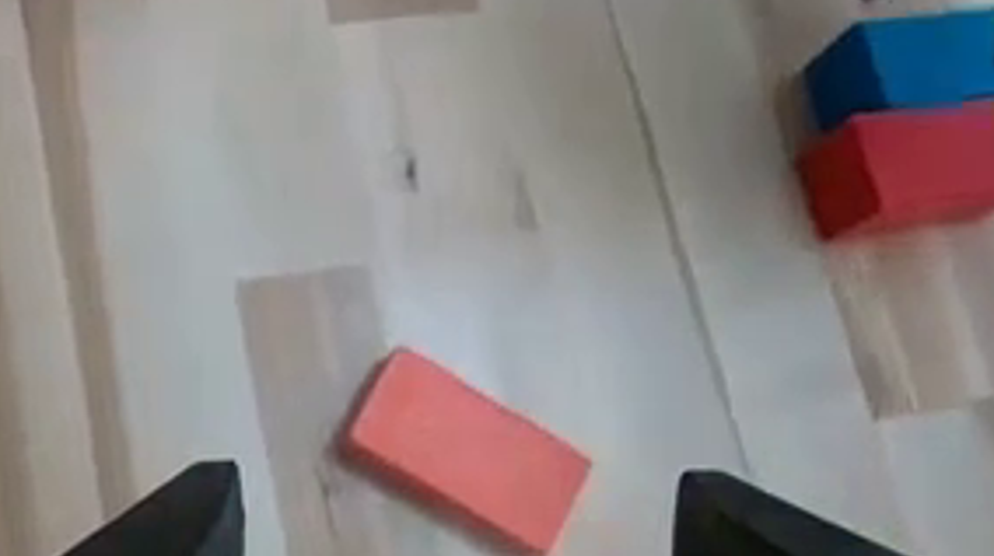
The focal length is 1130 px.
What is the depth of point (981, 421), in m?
0.337
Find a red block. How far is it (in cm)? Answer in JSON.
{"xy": [911, 169], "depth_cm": 32.2}
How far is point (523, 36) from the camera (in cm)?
34.4
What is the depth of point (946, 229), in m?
0.353
